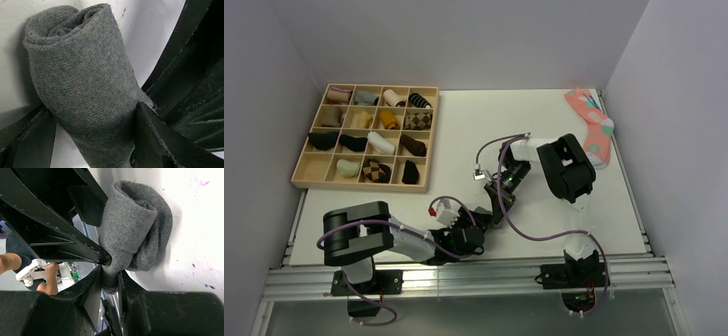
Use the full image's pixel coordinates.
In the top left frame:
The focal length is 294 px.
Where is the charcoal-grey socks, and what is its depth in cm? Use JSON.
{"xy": [82, 79], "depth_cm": 11.7}
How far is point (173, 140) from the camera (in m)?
0.094
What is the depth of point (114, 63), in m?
0.123
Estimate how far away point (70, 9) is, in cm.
13.1
